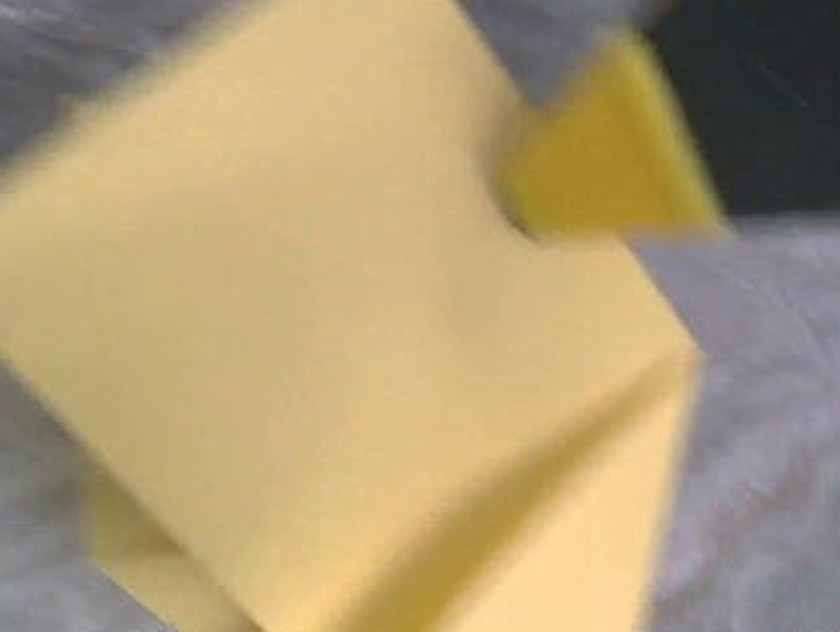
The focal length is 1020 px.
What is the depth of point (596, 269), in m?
0.191
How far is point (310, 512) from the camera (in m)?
0.166
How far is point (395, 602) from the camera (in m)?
0.171
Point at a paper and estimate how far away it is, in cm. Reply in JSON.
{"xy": [341, 370], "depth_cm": 16.9}
